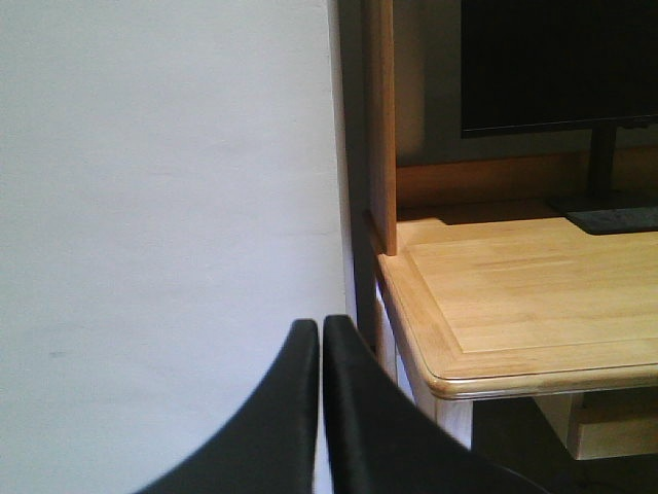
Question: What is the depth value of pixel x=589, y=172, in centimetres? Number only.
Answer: 89.4

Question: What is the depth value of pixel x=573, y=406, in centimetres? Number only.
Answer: 49.3

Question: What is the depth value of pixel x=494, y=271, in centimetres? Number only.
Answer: 66.6

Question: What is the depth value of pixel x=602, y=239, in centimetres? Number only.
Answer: 74.3

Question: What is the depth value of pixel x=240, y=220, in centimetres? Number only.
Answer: 74.4

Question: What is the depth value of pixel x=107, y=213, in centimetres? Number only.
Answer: 73.6

